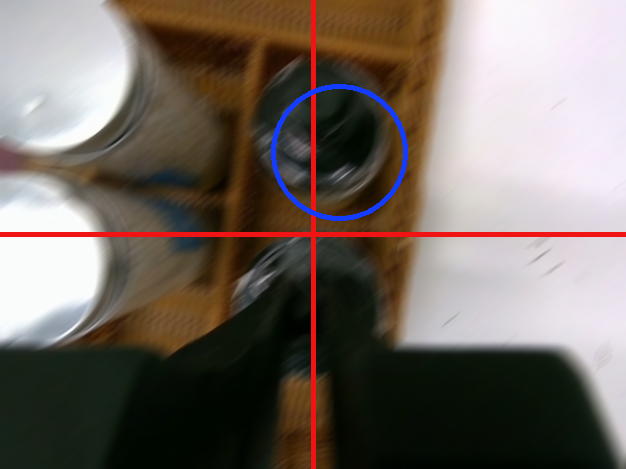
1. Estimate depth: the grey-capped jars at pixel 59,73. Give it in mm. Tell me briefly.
About 121 mm from the camera.
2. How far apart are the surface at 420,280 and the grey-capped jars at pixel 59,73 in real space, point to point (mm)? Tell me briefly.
Straight line: 239 mm.
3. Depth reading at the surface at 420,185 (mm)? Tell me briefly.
The depth is 218 mm.
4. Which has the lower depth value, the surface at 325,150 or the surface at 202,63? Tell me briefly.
Closer: the surface at 325,150
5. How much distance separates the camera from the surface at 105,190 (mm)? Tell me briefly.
Around 146 mm.
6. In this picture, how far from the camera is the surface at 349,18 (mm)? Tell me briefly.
Its depth is about 268 mm.
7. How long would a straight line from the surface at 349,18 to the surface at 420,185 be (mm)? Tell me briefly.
The distance is about 139 mm.
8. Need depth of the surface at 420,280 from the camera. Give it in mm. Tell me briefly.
The depth is 281 mm.
